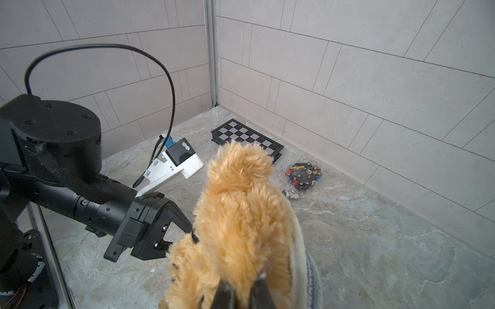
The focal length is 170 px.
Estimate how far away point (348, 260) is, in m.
0.411
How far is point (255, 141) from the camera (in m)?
0.632
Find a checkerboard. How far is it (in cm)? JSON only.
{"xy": [232, 131], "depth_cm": 66.4}
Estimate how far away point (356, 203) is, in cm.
51.8
